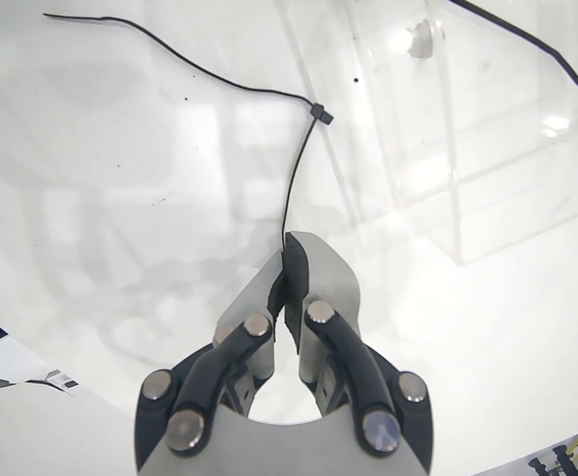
[request] At what distance from the camera does the table @ x=118, y=115 appear?
[reply] 9.1 cm
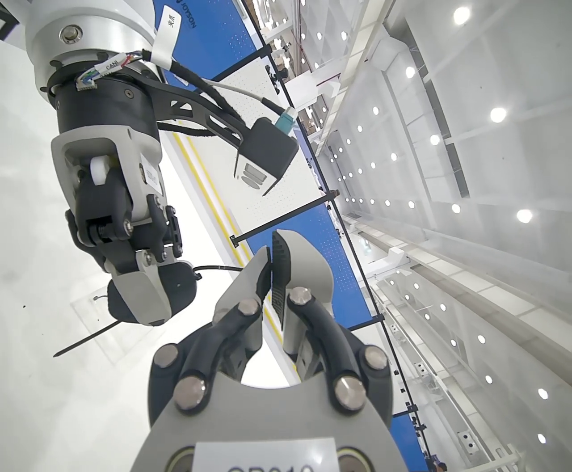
[request] At what distance from the camera does pixel x=386, y=335 appear?
[reply] 238.2 cm
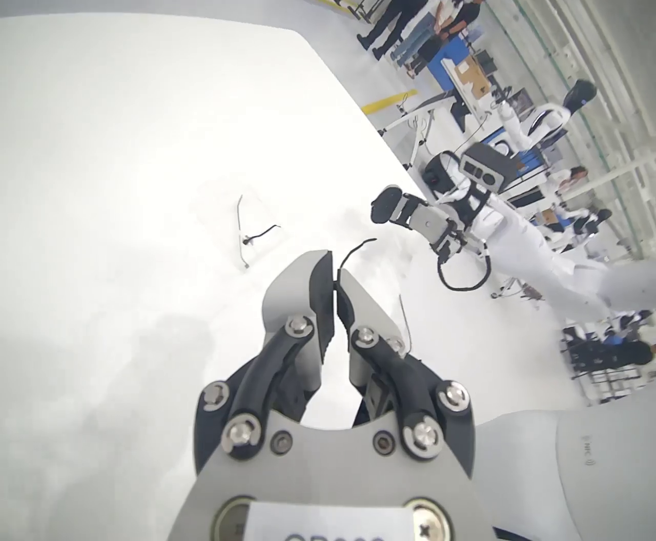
[request] At what distance from the camera does pixel x=429, y=211 appear?
[reply] 35.2 cm
